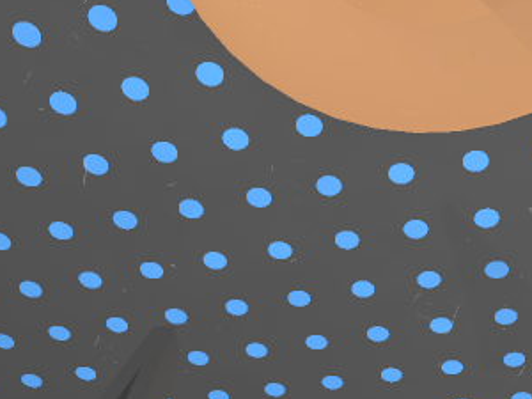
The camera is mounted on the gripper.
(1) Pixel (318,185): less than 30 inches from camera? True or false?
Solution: true
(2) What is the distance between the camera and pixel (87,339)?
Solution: Pixel (87,339) sits about 453 millimeters away.
